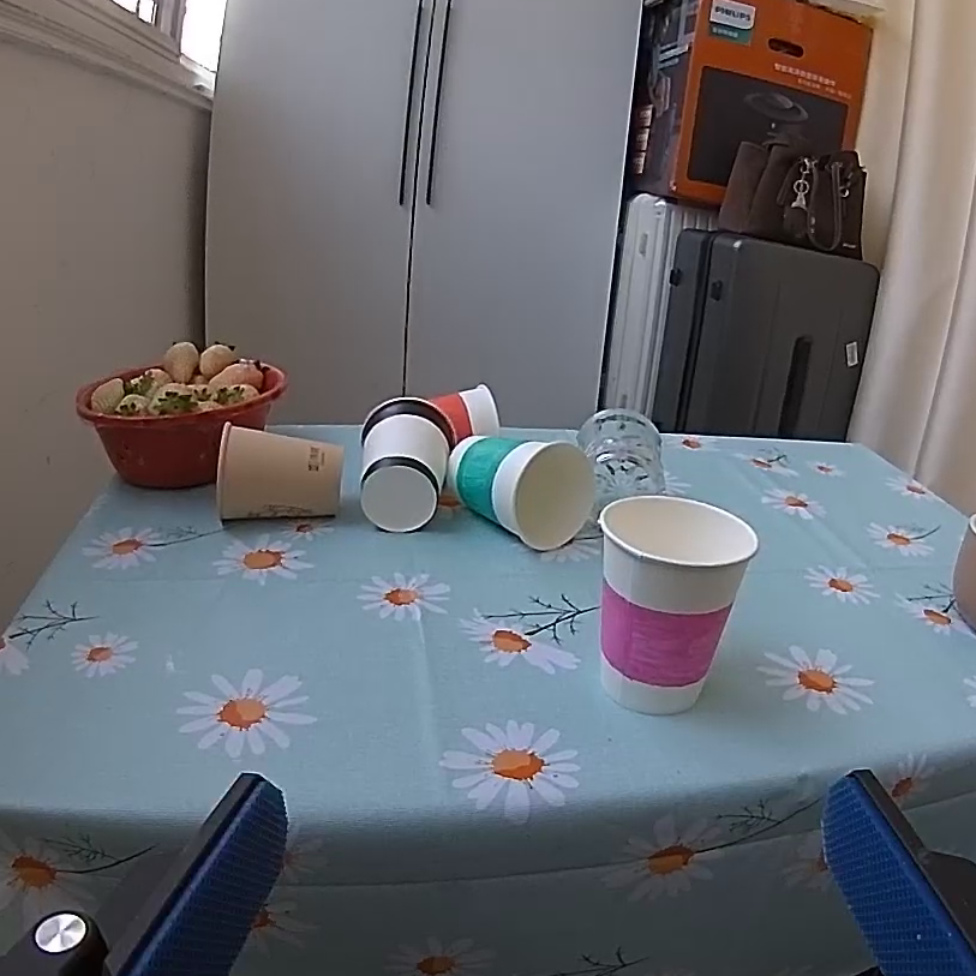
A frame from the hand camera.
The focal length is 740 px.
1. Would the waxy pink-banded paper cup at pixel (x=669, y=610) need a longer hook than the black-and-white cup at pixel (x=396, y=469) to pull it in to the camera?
No.
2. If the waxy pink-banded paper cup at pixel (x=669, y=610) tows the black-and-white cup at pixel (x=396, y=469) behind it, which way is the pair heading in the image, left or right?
Right.
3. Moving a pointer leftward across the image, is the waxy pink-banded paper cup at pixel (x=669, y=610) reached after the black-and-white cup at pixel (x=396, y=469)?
No.
